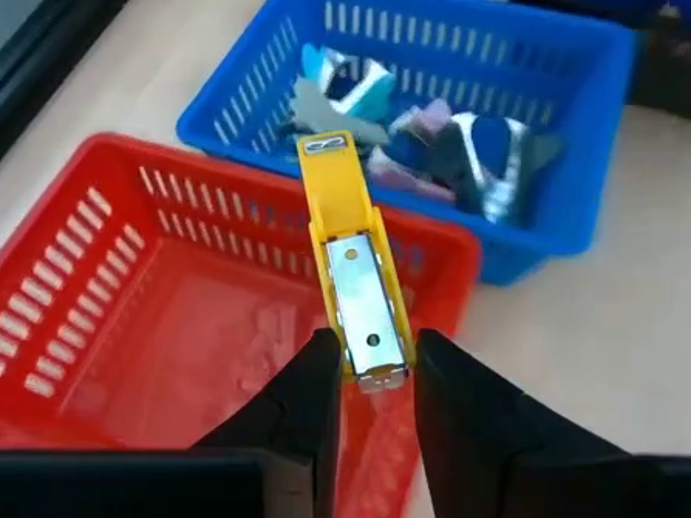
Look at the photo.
Q1. If I'm looking through this camera, how far away is the red basket seen at (124, 330) (cm)?
A1. 20.9

Q2. What is the distance between the yellow stapler seen at (347, 260) and point (173, 276), measured point to point (cm)?
A2. 13.9

Q3. Report the depth value at point (195, 88). Measure in cm.
A3. 28.2

Q4. In terms of distance from the camera, does the yellow stapler seen at (347, 260) exceed point (279, 17)? Write 1 for yes and 0 for no.
A4. 0

Q5. Estimate the distance from the camera to point (57, 399). Measure in cm.
A5. 19.1

Q6. Ranking point (461, 410) and point (306, 27) by distance from the camera, which comes out farther?
A6. point (306, 27)

